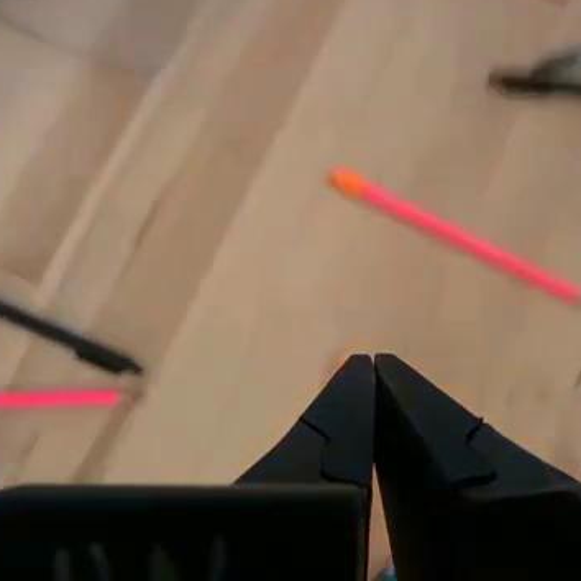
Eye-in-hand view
How much space is there between your fingertips and the pink pencil at column 348, row 181, in mm? Roughly is fine. Digits only. 254
